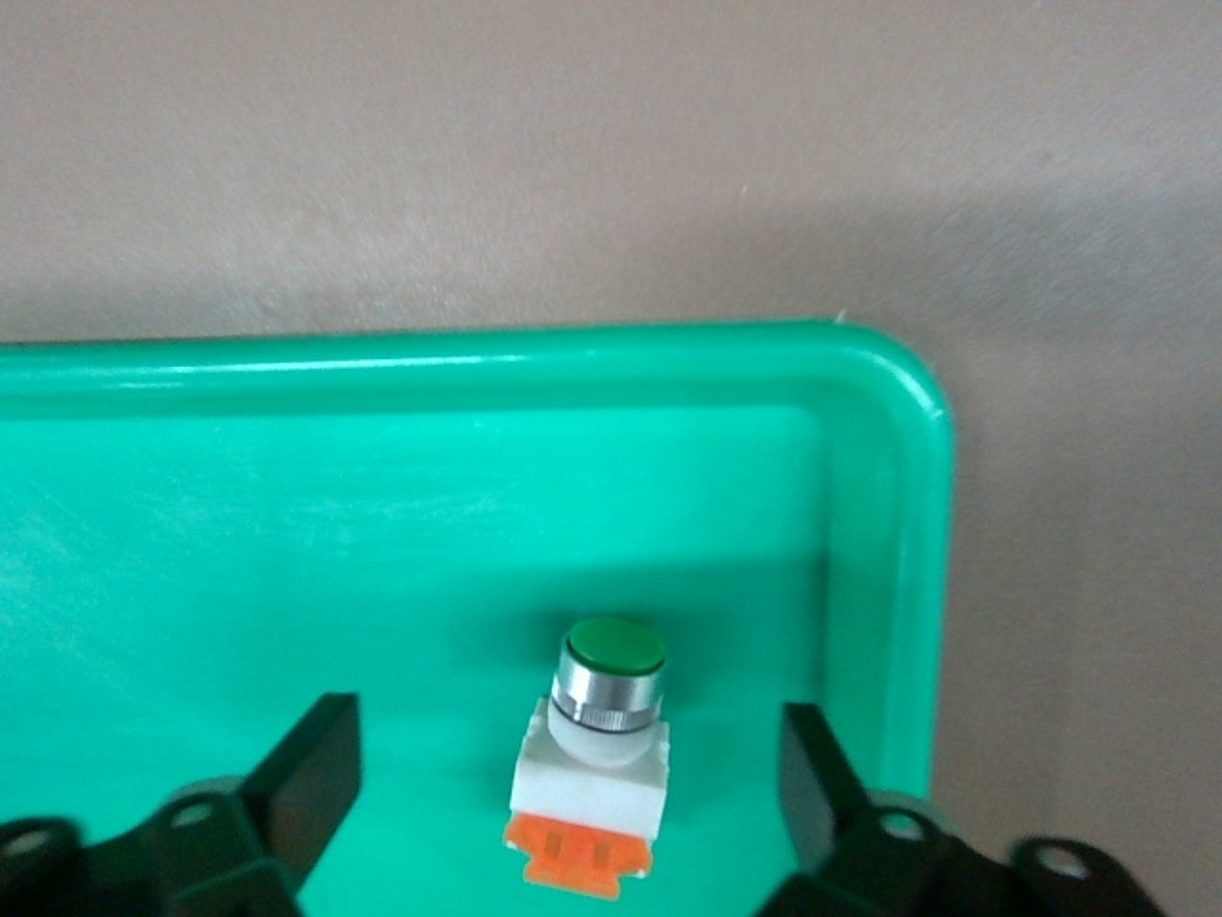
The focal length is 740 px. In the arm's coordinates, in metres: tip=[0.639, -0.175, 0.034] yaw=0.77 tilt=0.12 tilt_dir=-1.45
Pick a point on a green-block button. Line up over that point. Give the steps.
Green-block button: pixel (608, 644)
Going straight down, the gripper lands at: (575, 725)
Gap right in the picture ~ 0.006 m
Gap up in the picture ~ 0.015 m
Picture right, in the arm's axes = (cos(yaw), sin(yaw)) = (cos(0.77), sin(0.77)) = (0.718, 0.696)
Picture up, in the arm's axes = (-sin(yaw), cos(yaw)) = (-0.696, 0.718)
Move = gap right * picture right + gap up * picture up = 0.006 * (0.718, 0.696) + 0.015 * (-0.696, 0.718) = (-0.006, 0.015) m
Goal = tip + move = (0.639, -0.175) + (-0.006, 0.015) = (0.633, -0.160) m
Distance to move = sqrt((-0.006)**2 + 0.015**2) = 0.016 m
Lined up before moving (within 0.02 m)? 0.016 < 0.02, so yes
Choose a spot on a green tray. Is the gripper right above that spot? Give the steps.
Green tray: pixel (252, 526)
Going straight down, the gripper lands at: (575, 725)
Gap right in the picture ~ -0.090 m
Gap up in the picture ~ 0.040 m
Picture right, in the arm's axes = (cos(yaw), sin(yaw)) = (cos(0.77), sin(0.77)) = (0.718, 0.696)
Picture up, in the arm's axes = (-sin(yaw), cos(yaw)) = (-0.696, 0.718)
Move = gap right * picture right + gap up * picture up = -0.090 * (0.718, 0.696) + 0.040 * (-0.696, 0.718) = (-0.092, -0.034) m
Goal = tip + move = (0.639, -0.175) + (-0.092, -0.034) = (0.547, -0.209) m
Distance to move = sqrt((-0.092)**2 + (-0.034)**2) = 0.098 m
Lined up (within 0.02 m)? 0.098 >= 0.02, so no
